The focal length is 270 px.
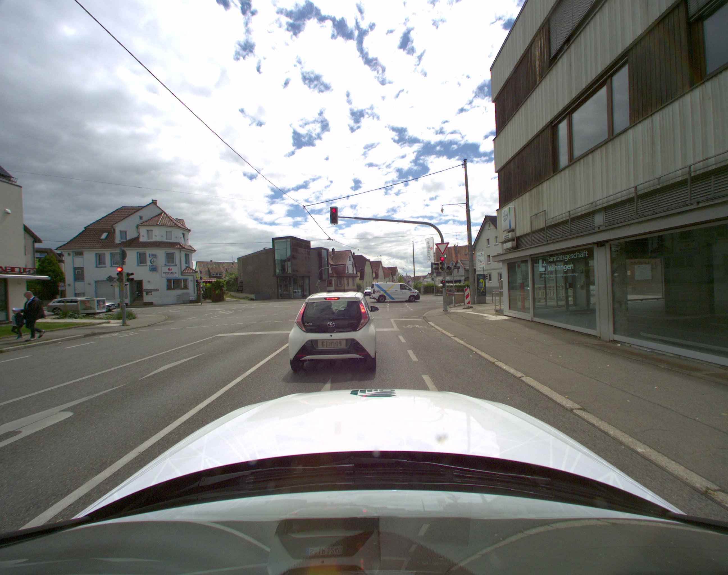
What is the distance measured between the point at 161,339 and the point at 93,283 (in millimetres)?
36077

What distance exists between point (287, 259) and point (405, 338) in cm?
3766

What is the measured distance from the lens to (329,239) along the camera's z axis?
3013cm

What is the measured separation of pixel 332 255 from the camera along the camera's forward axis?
2610 inches

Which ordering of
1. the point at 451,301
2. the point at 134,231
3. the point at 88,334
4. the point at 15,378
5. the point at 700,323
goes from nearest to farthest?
1. the point at 15,378
2. the point at 700,323
3. the point at 88,334
4. the point at 451,301
5. the point at 134,231

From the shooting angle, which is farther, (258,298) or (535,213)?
(258,298)

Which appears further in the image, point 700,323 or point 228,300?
point 228,300

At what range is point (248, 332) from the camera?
1026 centimetres

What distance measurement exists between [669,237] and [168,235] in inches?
1793

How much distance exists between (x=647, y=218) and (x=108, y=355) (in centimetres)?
1283

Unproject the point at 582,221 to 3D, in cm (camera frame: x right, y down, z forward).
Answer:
(553, -164, 705)

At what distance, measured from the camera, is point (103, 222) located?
3590cm

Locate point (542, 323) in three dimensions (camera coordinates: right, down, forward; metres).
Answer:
(5.73, 1.21, 9.00)

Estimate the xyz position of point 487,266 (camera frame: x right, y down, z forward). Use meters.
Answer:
(20.20, -3.32, 46.38)

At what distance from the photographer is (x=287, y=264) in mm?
42521

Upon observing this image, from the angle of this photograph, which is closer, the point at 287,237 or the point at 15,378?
the point at 15,378

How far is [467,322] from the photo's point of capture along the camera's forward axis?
421 inches

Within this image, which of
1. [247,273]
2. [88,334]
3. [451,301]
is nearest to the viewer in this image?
[88,334]

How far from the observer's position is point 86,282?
111 ft

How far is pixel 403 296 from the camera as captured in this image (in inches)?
1070

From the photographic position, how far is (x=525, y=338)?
23.9ft

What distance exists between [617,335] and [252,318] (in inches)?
626

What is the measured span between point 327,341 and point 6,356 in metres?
10.4
